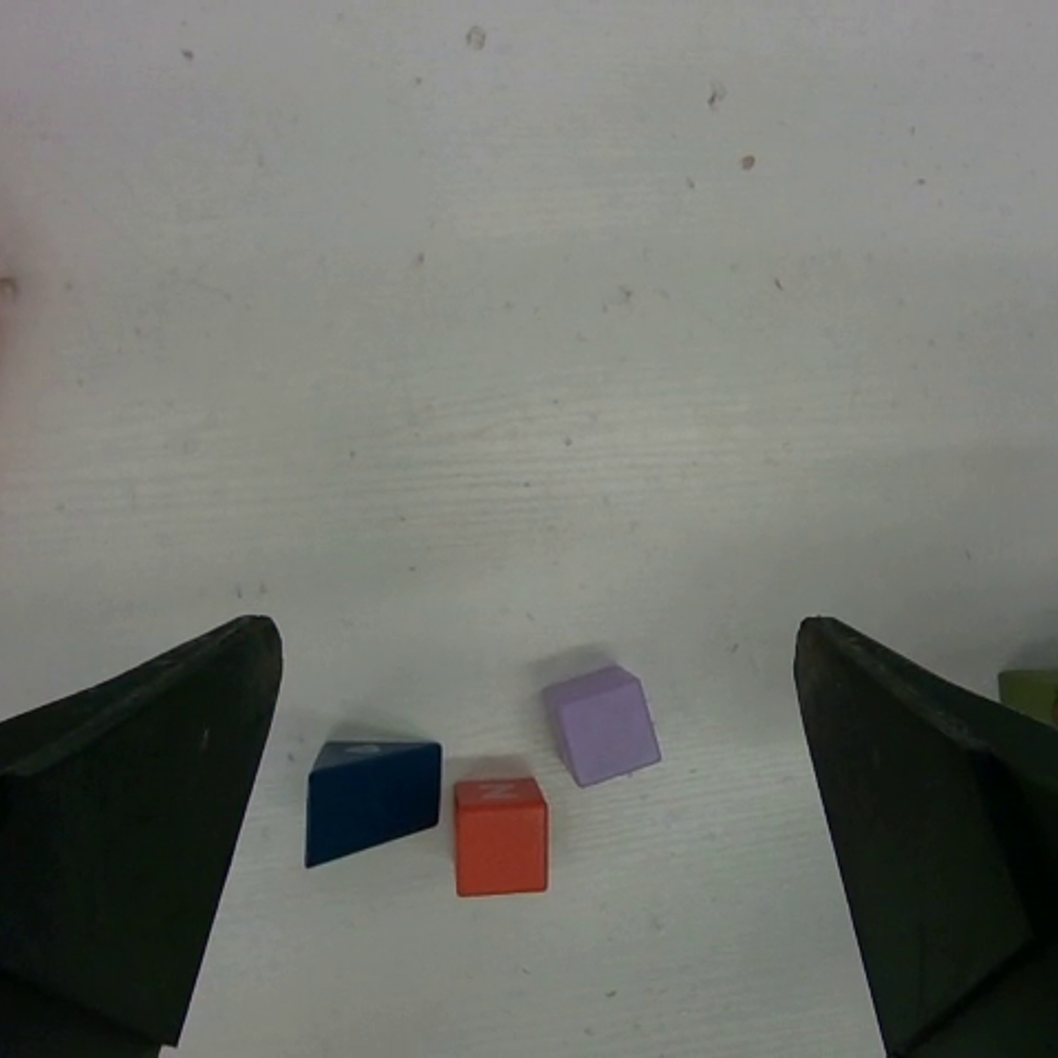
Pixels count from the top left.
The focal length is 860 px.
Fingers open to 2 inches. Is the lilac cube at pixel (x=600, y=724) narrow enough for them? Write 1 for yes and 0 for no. 1
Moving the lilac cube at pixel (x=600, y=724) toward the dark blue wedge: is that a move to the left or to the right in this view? left
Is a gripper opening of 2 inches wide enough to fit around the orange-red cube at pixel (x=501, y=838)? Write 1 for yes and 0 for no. 1
